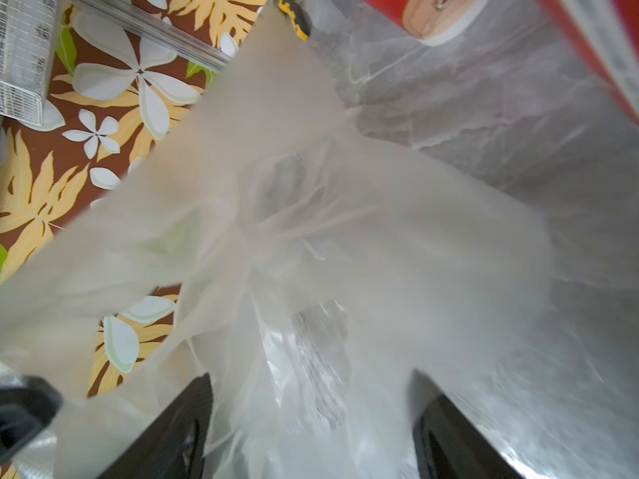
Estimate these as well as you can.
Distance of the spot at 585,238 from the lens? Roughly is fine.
13 cm.

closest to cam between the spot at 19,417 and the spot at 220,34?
The spot at 19,417.

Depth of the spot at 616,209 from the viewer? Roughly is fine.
12 cm.

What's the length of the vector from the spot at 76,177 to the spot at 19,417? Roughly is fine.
62 cm.

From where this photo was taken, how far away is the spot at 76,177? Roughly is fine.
52 cm.

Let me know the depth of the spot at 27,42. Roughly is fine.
38 cm.

